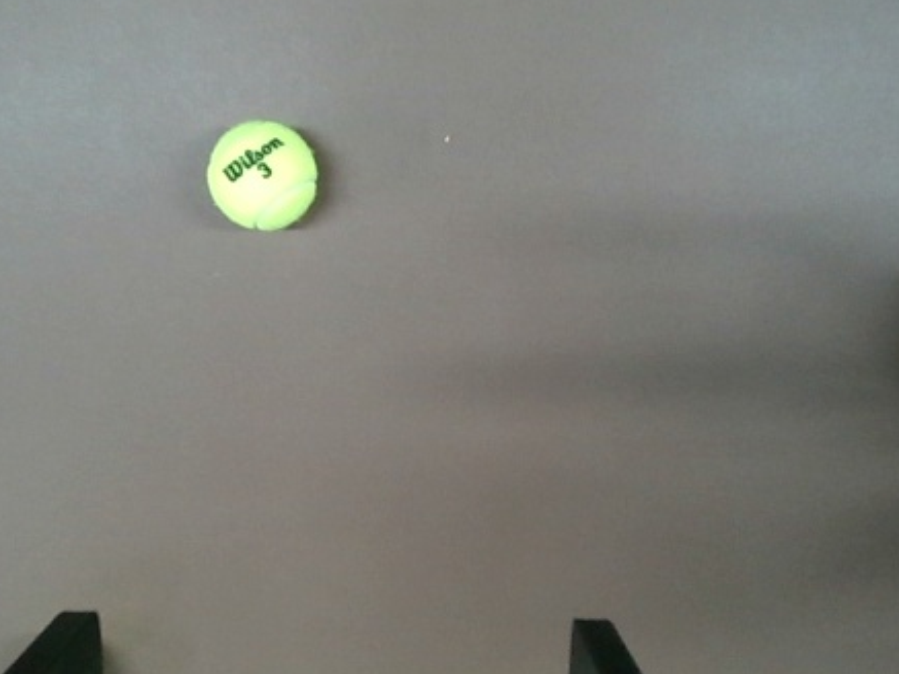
The real width of the ball is roughly 2.6in.
